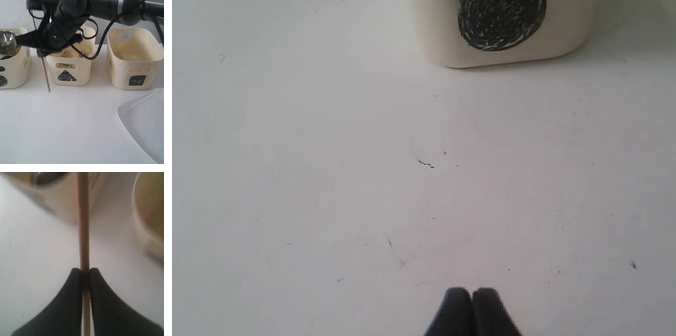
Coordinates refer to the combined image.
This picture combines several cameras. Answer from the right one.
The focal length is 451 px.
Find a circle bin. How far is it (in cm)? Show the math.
Pixel: (503, 38)
Edge pixels: (417, 33), (589, 33)
Apparent size = 589 - 417 = 172 px
Physical size ≈ 13.6 cm
Distance = focal length · physical size / apparent size = 451 · 13.6 / 172 = 35.7 cm
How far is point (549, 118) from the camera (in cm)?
32.6
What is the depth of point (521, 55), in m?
0.354
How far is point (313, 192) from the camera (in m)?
0.293
